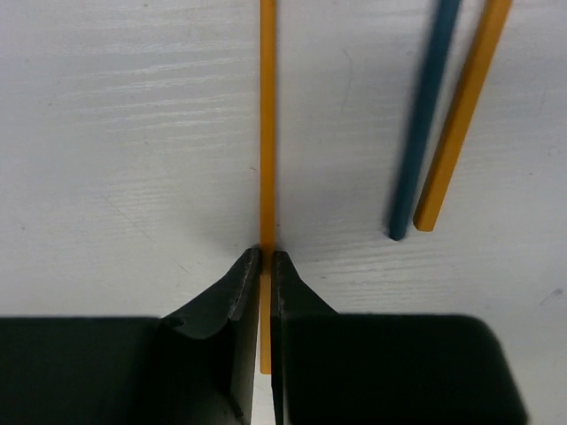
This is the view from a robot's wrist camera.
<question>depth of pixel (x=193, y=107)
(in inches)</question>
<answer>Somewhere near 5 inches.</answer>
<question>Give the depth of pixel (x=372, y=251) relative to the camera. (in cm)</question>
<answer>It's roughly 15 centimeters from the lens.</answer>
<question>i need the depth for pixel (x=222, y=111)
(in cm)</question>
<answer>I'd estimate 12 centimeters.</answer>
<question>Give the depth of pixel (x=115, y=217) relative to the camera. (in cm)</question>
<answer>It's roughly 14 centimeters from the lens.</answer>
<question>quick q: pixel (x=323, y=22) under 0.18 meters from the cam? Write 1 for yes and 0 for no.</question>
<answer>1</answer>
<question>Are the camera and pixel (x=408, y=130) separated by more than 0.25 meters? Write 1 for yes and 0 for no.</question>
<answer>0</answer>
